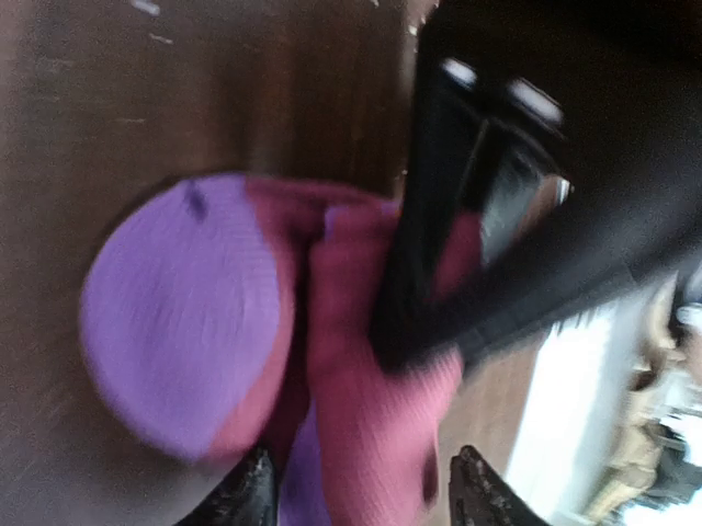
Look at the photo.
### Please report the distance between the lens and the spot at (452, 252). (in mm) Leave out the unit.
75

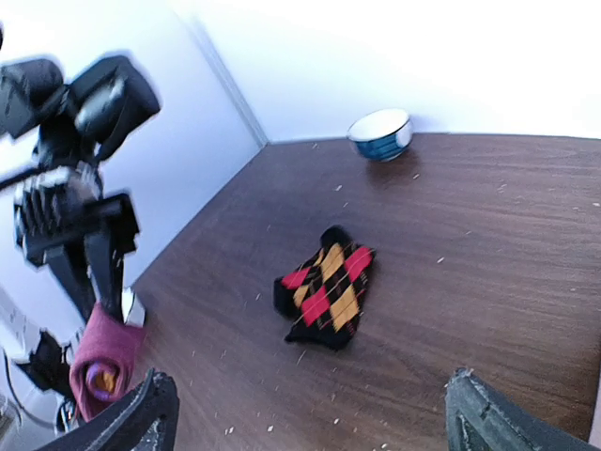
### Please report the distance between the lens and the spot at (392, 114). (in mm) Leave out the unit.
549

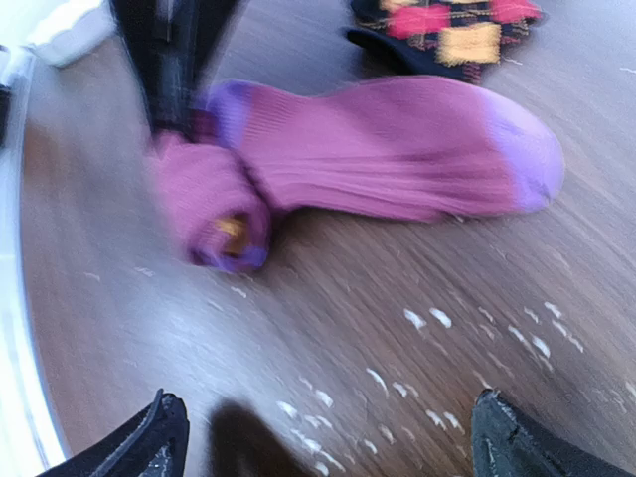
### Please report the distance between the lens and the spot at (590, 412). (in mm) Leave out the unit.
84

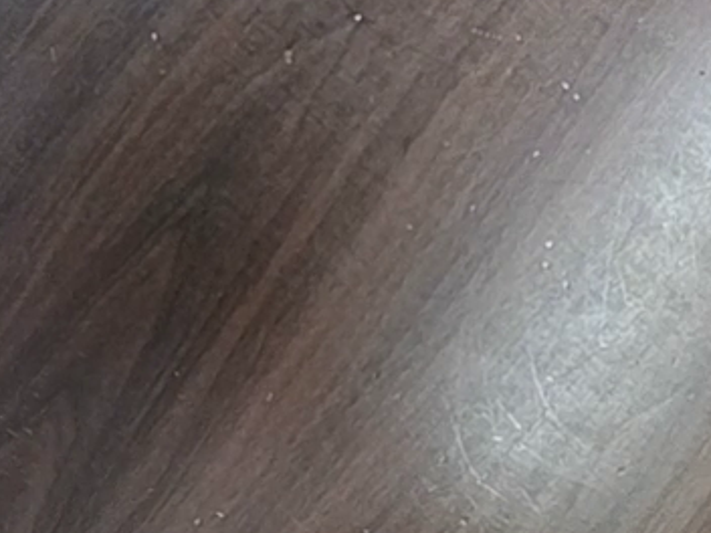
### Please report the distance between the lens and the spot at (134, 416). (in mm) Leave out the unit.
236

